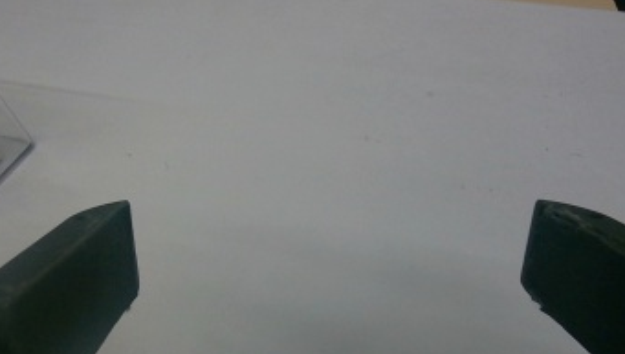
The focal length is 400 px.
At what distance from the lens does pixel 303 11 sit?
304 millimetres

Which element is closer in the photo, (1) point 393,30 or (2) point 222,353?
(2) point 222,353

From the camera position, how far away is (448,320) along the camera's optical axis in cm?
14.5

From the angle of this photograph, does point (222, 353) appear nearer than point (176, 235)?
Yes

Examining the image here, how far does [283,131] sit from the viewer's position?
21.7 centimetres

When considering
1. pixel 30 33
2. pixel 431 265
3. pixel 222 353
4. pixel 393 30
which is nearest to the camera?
pixel 222 353

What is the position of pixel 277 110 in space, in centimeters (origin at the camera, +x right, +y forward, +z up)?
(-2.0, 22.9, 3.8)

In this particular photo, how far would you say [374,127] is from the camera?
216 millimetres

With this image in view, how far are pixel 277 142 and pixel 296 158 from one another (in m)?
0.016

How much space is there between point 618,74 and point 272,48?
20.7 centimetres

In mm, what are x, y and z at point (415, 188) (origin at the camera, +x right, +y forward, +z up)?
(47, 187, -5)

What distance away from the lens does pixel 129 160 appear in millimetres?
207

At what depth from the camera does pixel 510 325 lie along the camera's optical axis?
5.64 inches

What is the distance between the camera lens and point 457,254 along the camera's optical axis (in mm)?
163

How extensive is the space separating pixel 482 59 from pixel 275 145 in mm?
141

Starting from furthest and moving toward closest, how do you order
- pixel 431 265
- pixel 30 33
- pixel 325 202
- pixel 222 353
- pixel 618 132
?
pixel 30 33 → pixel 618 132 → pixel 325 202 → pixel 431 265 → pixel 222 353

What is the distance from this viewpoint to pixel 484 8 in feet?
0.952

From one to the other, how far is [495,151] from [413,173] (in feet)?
0.144

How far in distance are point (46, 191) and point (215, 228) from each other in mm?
95

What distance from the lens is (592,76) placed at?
238mm

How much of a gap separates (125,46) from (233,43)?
8.2cm

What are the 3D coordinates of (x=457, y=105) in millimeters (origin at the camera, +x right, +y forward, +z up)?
(79, 225, 39)

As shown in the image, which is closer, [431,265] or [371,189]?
[431,265]
